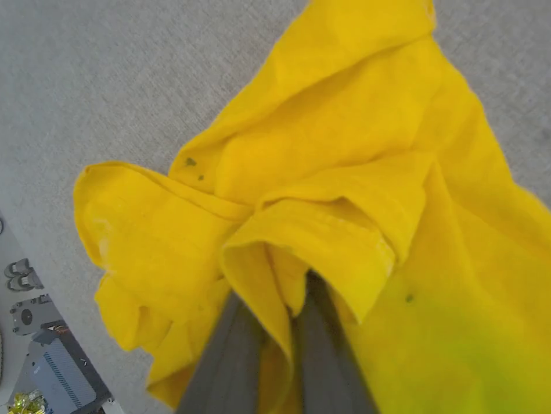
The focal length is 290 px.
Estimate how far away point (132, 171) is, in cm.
10.9
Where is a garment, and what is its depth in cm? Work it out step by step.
Location: (360, 145)
Edge pixels: (75, 209), (547, 209)
Span in the image = 547 - 75 = 472 px
Real span ≈ 16.3 cm
Depth = focal length * real span / span in the image = 290 * 16.3 / 472 = 10.0 cm
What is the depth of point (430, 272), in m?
0.090
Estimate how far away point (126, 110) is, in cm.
13.8
